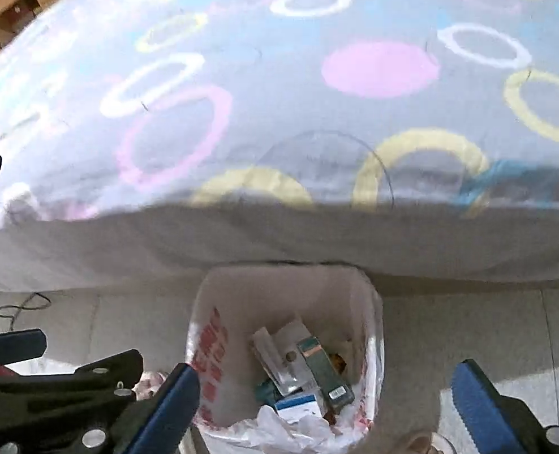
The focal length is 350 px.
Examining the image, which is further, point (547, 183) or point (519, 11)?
point (519, 11)

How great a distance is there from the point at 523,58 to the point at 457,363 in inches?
19.55

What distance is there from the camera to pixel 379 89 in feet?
0.812

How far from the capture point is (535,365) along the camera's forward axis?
1.560 feet

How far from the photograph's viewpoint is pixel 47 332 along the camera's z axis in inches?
28.05

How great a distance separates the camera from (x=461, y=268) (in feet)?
1.202

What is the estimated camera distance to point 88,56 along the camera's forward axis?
43.8 cm

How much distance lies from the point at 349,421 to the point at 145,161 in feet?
1.126

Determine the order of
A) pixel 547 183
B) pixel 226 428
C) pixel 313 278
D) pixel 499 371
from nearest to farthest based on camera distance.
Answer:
pixel 547 183 → pixel 226 428 → pixel 313 278 → pixel 499 371

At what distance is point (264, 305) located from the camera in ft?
1.648

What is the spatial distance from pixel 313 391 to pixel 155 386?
289mm

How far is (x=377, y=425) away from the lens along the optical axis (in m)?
0.491

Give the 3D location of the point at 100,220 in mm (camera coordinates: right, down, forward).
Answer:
(-156, -10, 274)

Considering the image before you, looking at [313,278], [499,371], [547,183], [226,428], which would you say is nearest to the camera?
[547,183]

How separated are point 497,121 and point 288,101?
15.9cm

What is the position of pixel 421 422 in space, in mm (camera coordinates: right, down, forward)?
(231, 322, 477)

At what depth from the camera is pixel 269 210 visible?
0.251m

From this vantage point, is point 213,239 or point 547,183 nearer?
point 547,183

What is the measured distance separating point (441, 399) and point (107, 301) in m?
0.720

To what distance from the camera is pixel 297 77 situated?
0.885ft

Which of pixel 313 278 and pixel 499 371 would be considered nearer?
pixel 313 278

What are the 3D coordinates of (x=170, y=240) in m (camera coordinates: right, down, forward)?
(-0.107, 0.011, 0.329)

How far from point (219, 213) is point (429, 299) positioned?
481mm
